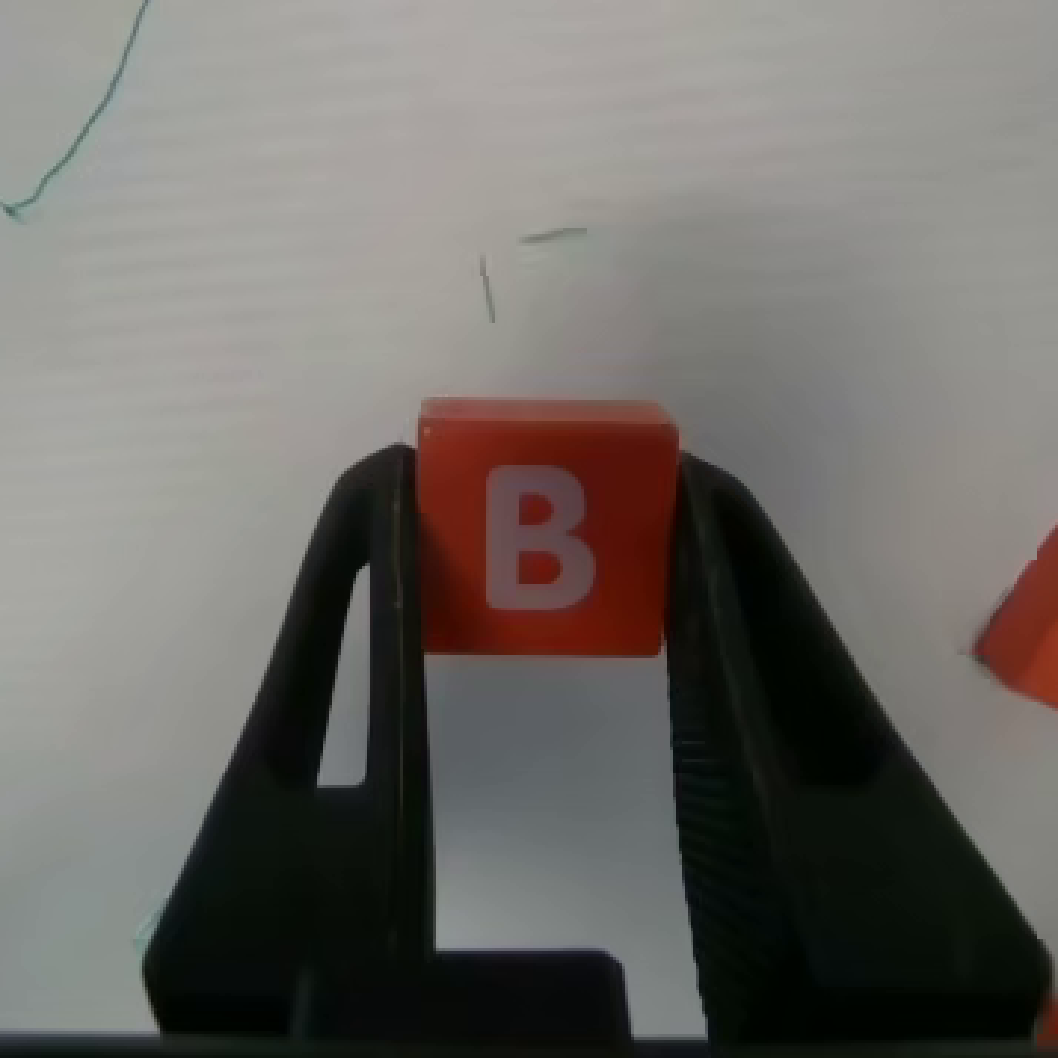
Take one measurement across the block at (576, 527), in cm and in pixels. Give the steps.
Physical size ≈ 2.8 cm
Edge pixels: (422, 527), (671, 527)
Size in pixels = 671 − 422 = 249 px
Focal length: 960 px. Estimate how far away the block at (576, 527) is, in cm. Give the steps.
Depth = focal length × physical size ÷ size in pixels = 960 × 2.8 ÷ 249 = 10.8 cm
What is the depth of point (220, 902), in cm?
6.8
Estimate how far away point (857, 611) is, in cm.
17.3
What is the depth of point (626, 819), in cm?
19.0
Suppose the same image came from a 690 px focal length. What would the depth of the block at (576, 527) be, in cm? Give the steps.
Depth = focal length × physical size ÷ size in pixels = 690 × 2.8 ÷ 249 = 7.8 cm
